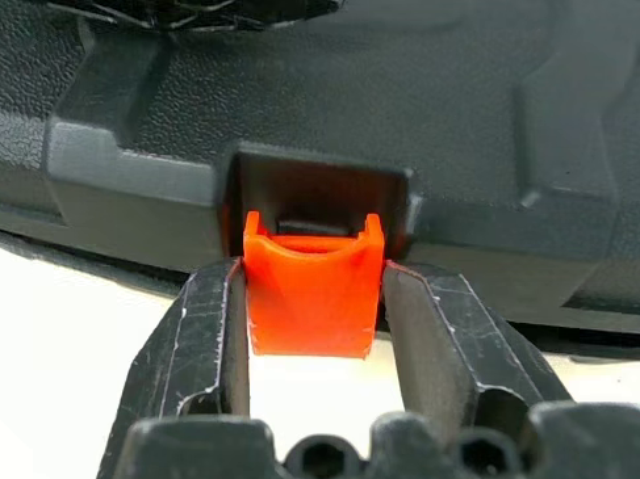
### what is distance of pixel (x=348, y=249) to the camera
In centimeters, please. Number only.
10.7

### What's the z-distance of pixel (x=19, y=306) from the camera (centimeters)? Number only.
17.1

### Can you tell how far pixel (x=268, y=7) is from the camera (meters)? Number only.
0.115

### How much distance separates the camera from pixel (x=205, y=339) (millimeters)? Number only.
69

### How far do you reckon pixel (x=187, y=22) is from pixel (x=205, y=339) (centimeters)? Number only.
8.1

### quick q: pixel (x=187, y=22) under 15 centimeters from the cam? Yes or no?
Yes

